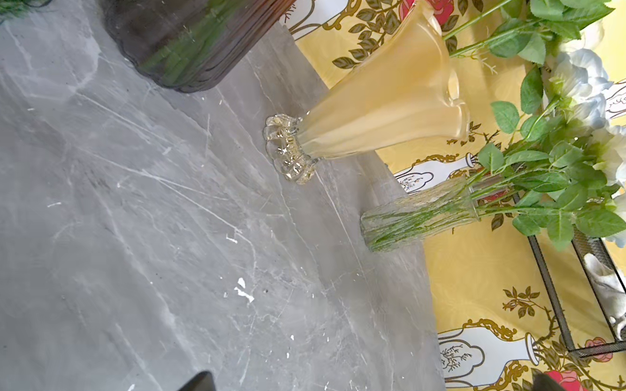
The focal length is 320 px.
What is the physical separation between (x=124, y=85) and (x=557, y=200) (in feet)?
1.777

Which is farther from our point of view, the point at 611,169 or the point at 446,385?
the point at 446,385

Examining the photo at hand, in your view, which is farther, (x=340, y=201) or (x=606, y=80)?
(x=340, y=201)

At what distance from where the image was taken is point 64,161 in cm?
23.3

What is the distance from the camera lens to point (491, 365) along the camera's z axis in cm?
68.2

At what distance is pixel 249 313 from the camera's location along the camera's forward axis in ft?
0.998

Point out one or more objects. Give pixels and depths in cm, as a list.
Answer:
- cream ruffled vase [392, 92]: 31.6 cm

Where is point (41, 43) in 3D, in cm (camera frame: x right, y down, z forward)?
(-17.5, -9.3, 24.9)

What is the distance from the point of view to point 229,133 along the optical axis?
365 millimetres

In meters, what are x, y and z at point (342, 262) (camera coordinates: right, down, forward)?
(0.048, 0.094, 0.471)

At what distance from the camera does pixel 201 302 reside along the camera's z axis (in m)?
0.271

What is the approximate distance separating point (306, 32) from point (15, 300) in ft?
1.785

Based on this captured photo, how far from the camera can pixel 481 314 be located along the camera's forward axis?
747 millimetres

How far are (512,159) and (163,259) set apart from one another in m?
0.427

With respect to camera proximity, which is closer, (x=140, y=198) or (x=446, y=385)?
(x=140, y=198)

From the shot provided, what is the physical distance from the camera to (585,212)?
15.79 inches

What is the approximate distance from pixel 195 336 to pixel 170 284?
0.041 metres

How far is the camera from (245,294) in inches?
12.13
